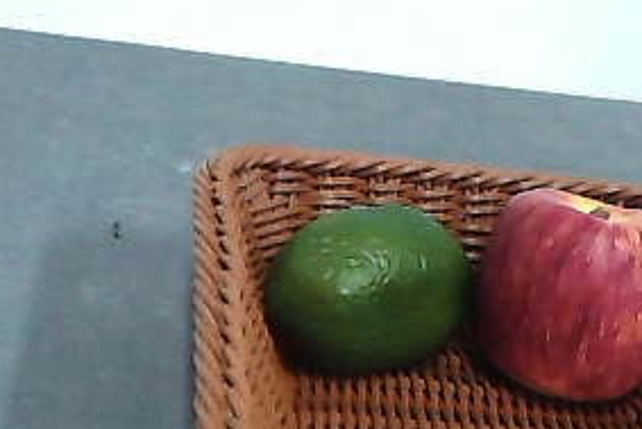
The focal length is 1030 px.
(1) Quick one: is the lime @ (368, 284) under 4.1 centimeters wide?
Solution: No
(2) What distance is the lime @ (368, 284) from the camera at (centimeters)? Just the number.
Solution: 33.8
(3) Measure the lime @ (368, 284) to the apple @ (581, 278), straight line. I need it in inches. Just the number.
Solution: 2.7
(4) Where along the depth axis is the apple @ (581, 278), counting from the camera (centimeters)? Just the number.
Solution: 33.7
